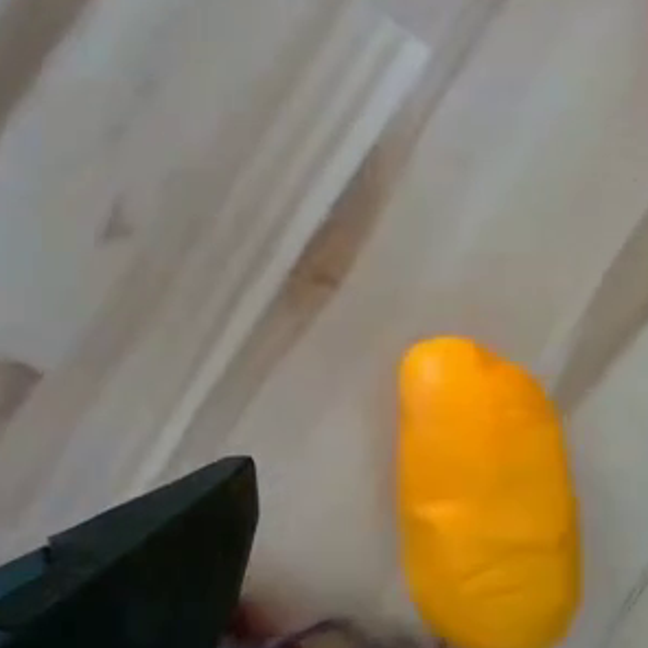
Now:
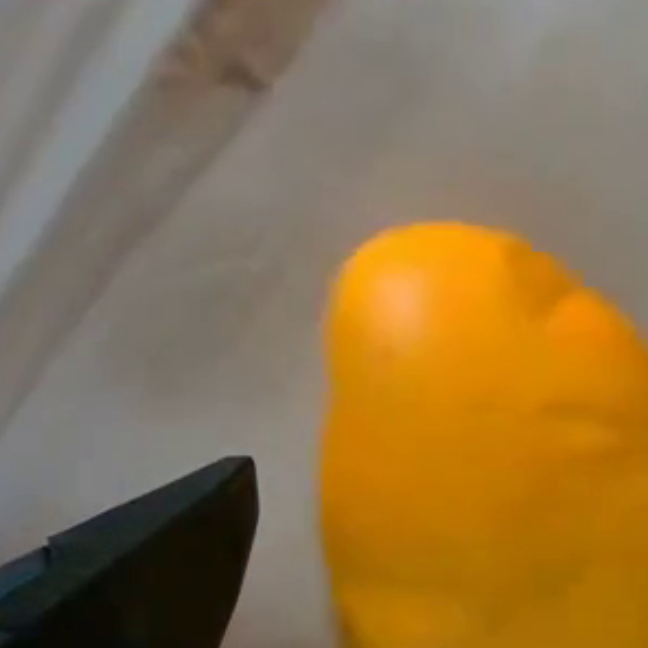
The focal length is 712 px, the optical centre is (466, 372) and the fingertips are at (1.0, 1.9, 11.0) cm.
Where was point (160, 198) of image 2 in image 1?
[289, 340]
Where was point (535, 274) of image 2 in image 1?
[486, 355]
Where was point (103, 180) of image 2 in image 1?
[260, 335]
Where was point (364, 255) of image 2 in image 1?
[411, 354]
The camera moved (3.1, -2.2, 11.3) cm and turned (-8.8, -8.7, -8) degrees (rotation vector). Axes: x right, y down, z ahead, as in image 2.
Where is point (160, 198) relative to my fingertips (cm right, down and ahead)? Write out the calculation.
Match in image 1: (289, 340)
Lens distortion: small
Corrected for the turn = (289, 340) rotated by (8.8, 8.7, 8) degrees = (412, 214)
Shift in x = 412 - 160 = 252 px
Pixels from centre = 412 - 466 = -54 px
Depth = (focal length · move right - pixels from centre · move ahead) / shift = (712 · 3.1 - (-54) · 11.3) / 252 = (2207.2 - (-610.2)) / 252 = 2817.4 / 252 = 11.2 cm
Right of the camera = (x - centre x) · depth / focal length = (160 - 466) · 11.2 / 712 = -4.8 cm
Down from the camera = (y - centre y) · depth / focal length = (198 - 372) · 11.2 / 712 = -2.7 cm
From the fingertips = (right, down, depth) - fingertips = (-4.8, -2.7, 11.2) - (1.0, 1.9, 11.0) = (-5.8, -4.6, 0.2) cm
Would the fingertips close on that exact spot? no
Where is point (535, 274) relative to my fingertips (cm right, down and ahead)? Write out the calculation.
Match in image 1: (486, 355)
Lens distortion: small
Corrected for the turn = (486, 355) rotated by (8.8, 8.7, 8) degrees = (607, 254)
Shift in x = 607 - 535 = 72 px
Pixels from centre = 607 - 466 = 141 px
Depth = (focal length · move right - pixels from centre · move ahead) / shift = (712 · 3.1 - 141 · 11.3) / 72 = (2207.2 - 1593.3) / 72 = 613.9 / 72 = 8.5 cm
Right of the camera = (x - centre x) · depth / focal length = (535 - 466) · 8.5 / 712 = 0.8 cm
Down from the camera = (y - centre y) · depth / focal length = (274 - 372) · 8.5 / 712 = -1.2 cm
From the fingertips = (right, down, depth) - fingertips = (0.8, -1.2, 8.5) - (1.0, 1.9, 11.0) = (-0.2, -3.1, -2.5) cm
Would the fingertips close on that exact spot? no
